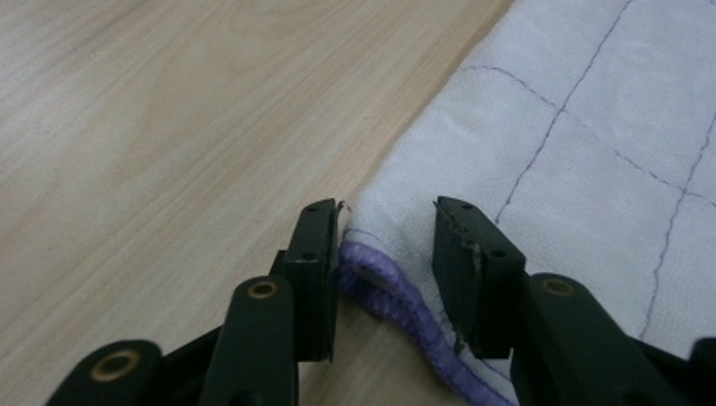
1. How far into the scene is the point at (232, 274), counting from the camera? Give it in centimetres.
about 11.0 centimetres
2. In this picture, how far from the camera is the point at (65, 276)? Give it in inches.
about 4.3 inches
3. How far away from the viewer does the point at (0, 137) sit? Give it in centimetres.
about 12.7 centimetres
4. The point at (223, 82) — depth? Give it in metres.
about 0.138 metres
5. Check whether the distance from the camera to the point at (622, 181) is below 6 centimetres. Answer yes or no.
no
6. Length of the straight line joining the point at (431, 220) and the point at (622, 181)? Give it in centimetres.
about 7.1 centimetres
